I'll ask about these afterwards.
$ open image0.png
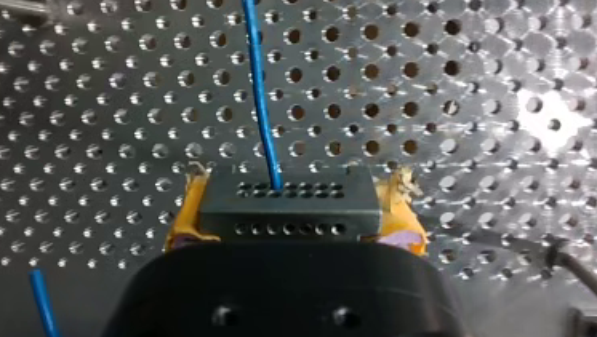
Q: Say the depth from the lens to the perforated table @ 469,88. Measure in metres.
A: about 0.247 metres
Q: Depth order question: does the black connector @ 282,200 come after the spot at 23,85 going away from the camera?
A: no
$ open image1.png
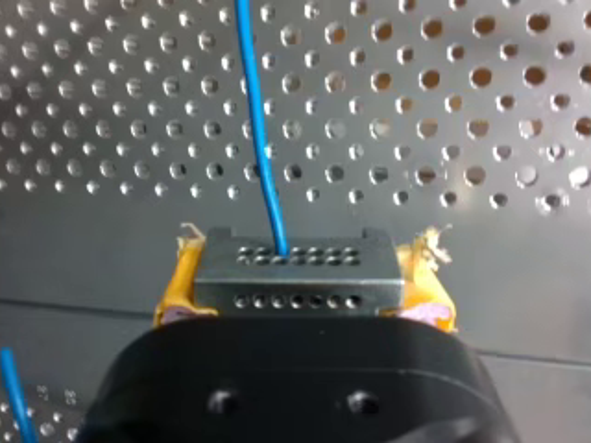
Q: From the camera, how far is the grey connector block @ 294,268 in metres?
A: about 0.117 metres
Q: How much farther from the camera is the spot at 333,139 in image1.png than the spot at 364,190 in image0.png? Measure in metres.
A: 0.128 metres
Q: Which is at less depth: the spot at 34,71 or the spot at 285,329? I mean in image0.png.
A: the spot at 285,329
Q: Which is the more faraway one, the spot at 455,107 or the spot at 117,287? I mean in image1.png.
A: the spot at 117,287
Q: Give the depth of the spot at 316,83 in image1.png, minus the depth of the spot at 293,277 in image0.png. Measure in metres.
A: 0.166 metres
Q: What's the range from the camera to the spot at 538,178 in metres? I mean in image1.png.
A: about 0.226 metres
